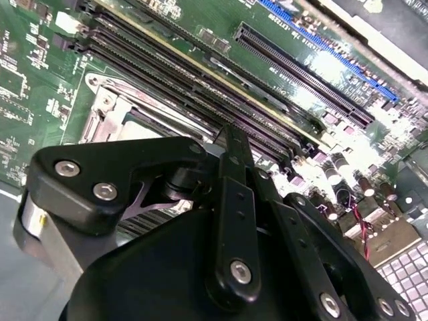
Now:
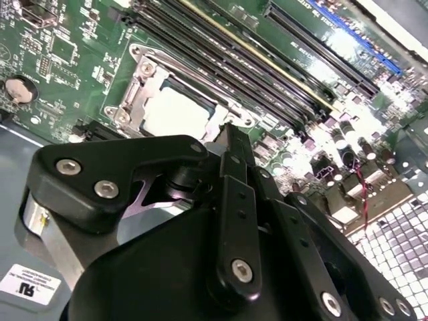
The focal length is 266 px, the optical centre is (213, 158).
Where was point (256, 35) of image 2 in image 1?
[228, 61]
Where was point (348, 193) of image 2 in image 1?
[345, 234]
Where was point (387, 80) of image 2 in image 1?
[382, 107]
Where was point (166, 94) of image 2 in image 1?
[130, 129]
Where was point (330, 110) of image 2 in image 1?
[318, 145]
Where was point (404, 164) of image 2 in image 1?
[407, 200]
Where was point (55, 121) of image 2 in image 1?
[9, 160]
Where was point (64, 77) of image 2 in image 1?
[15, 111]
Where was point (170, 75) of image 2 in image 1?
[133, 108]
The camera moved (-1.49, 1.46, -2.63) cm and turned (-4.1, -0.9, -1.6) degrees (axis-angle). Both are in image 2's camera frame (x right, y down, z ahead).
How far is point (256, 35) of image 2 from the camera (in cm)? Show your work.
Same point in image 1: (228, 61)
Lens distortion: small
With the camera's turn undone = (228, 61) rotated by (4.1, 0.9, 1.6) degrees = (236, 39)
Disparity in x = 236 - 256 = -20 px
Pixels from centre = 236 - 213 = 23 px
Depth = (focal length * move right - pixels from centre * move ahead) / disparity = (266 * (-1.49) - 23 * (-2.63)) / (-20) = (-396.34 - (-60.49)) / (-20) = -335.85 / (-20) = 16.8 cm
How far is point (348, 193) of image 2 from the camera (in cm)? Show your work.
Same point in image 1: (345, 234)
Lens distortion: small
With the camera's turn undone = (345, 234) rotated by (4.1, 0.9, 1.6) degrees = (346, 218)
Disparity in y = 218 - 193 = 25 px
Pixels from centre = 218 - 158 = 60 px
Depth = (focal length * move down - pixels from centre * move ahead) / disparity = (266 * 1.46 - 60 * (-2.63)) / 25 = (388.36 - (-157.8)) / 25 = 546.16 / 25 = 21.8 cm
